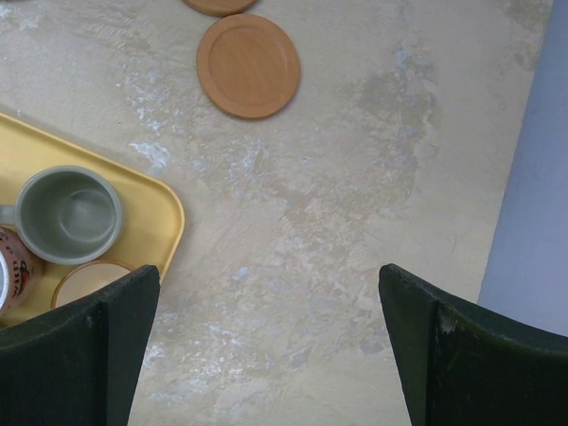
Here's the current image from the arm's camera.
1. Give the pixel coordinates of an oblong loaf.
Oblong loaf not found
